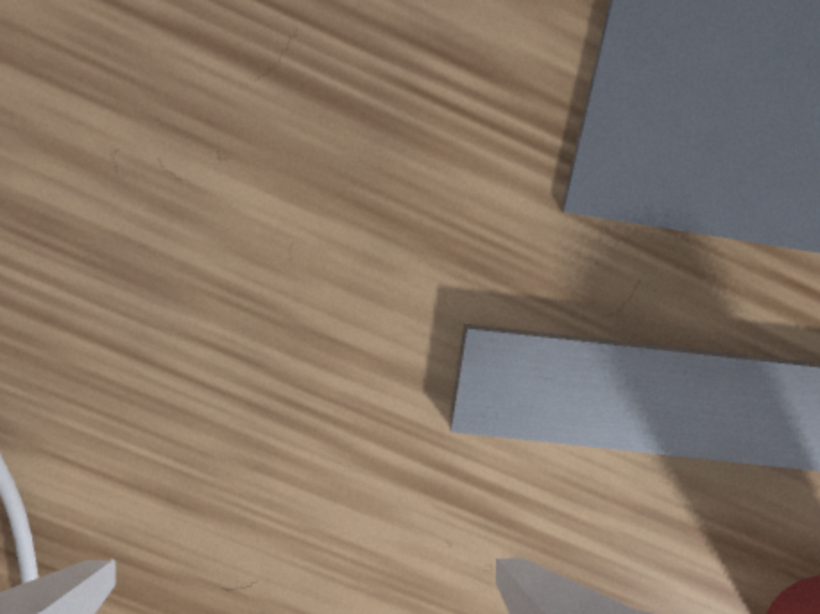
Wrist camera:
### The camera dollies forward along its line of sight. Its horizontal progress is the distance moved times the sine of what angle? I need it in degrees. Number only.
11

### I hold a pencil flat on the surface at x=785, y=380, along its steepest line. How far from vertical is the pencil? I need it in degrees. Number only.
90

